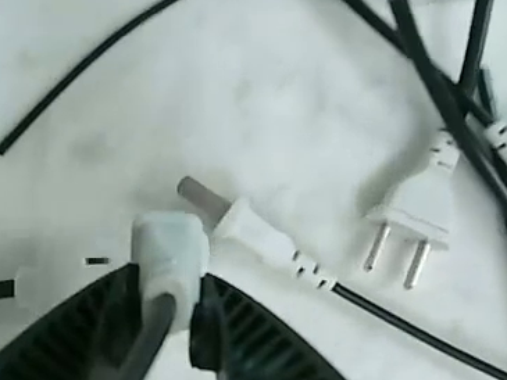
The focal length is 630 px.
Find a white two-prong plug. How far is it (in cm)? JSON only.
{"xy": [414, 212], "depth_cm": 18.6}
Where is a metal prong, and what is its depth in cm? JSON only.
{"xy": [384, 233], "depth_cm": 19.2}
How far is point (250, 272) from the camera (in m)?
0.194
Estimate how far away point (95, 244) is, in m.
0.196
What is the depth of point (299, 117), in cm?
20.5
